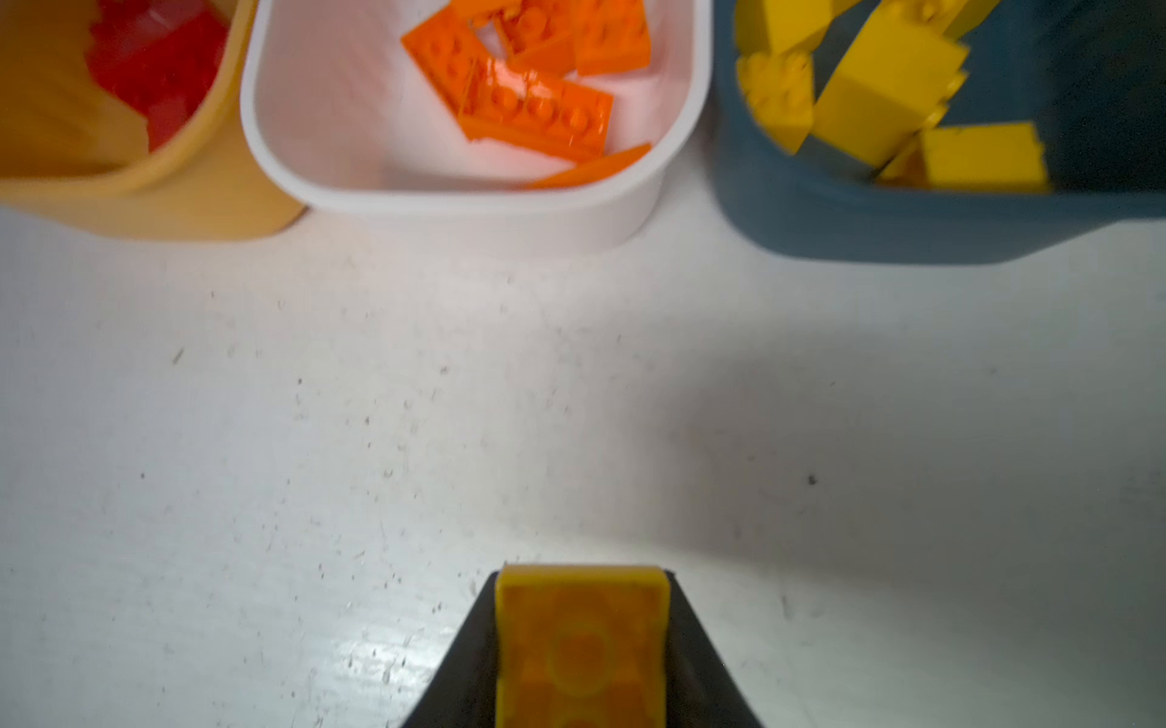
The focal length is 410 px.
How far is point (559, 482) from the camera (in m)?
0.174
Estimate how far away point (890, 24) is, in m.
0.162
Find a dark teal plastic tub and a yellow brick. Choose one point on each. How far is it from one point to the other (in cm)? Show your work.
Dark teal plastic tub: at (1066, 64), depth ≈ 17.2 cm
Yellow brick: at (896, 79), depth ≈ 15.8 cm
Gap in the image plane ≈ 8.3 cm
Depth gap = 17.2 − 15.8 = 1.4 cm
Straight-line distance = √(gap in the image plane² + depth gap²) = √(8.3² + 1.4²) = 8.4 cm
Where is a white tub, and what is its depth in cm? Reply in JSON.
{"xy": [354, 134], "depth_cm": 19.3}
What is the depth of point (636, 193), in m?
0.132
